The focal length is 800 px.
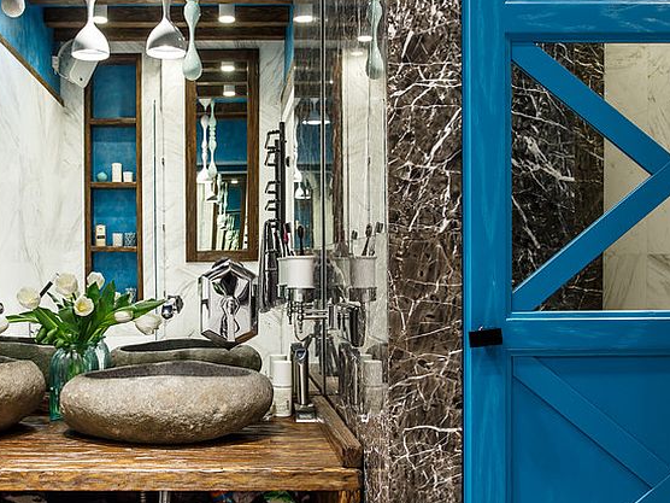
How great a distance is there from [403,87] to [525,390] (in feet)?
1.68

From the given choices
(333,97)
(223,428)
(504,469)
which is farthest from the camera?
(333,97)

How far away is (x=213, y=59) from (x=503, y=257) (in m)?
1.07

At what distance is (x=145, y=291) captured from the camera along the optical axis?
1977 millimetres

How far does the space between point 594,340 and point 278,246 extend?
0.92 m

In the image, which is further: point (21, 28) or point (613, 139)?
point (21, 28)

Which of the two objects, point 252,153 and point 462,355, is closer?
point 462,355

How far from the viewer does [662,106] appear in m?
1.35

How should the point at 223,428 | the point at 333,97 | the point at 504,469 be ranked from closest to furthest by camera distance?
the point at 504,469
the point at 223,428
the point at 333,97

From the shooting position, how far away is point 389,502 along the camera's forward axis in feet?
4.19

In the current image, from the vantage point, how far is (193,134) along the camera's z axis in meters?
2.02

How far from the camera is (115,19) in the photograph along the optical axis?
2.02 metres

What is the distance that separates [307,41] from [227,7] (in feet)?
0.75

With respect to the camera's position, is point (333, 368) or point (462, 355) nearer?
point (462, 355)

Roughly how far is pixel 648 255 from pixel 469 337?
33 centimetres

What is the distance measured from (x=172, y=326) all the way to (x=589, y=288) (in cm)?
106

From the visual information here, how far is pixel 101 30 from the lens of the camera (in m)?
2.01

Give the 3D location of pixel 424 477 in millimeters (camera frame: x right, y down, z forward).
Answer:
(140, 356, 1282)

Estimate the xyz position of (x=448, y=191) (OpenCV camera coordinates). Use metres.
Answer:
(0.18, -0.09, 1.29)

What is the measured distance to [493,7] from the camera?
129 cm

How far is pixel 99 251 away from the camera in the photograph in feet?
6.44

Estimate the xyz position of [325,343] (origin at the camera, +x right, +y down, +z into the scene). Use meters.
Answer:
(-0.02, 0.23, 2.04)

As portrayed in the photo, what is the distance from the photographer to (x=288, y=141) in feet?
6.92
